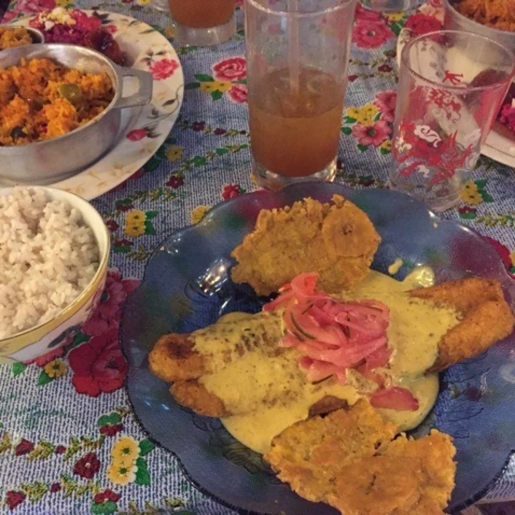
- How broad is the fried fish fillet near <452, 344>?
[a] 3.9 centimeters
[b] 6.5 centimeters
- b
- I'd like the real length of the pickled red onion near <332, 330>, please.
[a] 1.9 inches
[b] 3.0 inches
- b
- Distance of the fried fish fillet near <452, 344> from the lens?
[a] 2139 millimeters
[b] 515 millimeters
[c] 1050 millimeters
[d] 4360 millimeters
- b
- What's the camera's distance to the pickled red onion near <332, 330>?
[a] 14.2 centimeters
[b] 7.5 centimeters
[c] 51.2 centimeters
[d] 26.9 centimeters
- c
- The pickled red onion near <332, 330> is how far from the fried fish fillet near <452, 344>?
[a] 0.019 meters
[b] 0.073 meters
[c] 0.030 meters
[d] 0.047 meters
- b
